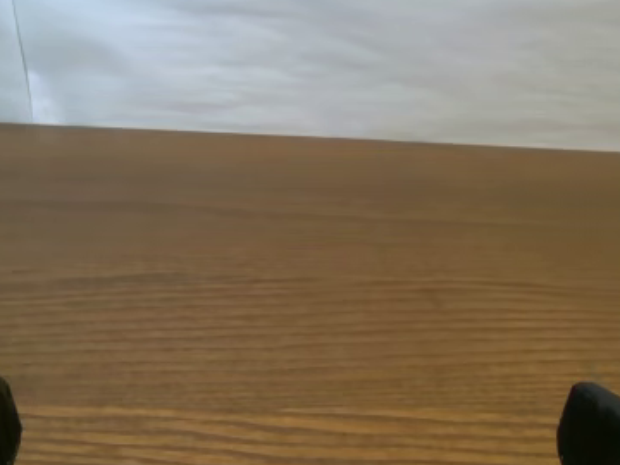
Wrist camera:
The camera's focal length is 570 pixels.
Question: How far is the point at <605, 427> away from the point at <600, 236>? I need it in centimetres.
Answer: 47.1

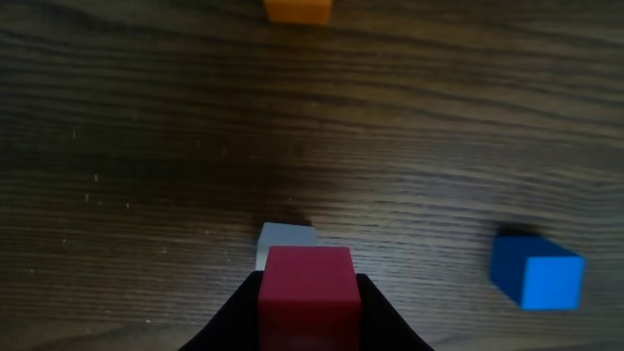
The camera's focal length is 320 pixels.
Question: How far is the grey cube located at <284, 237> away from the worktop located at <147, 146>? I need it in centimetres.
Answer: 8.1

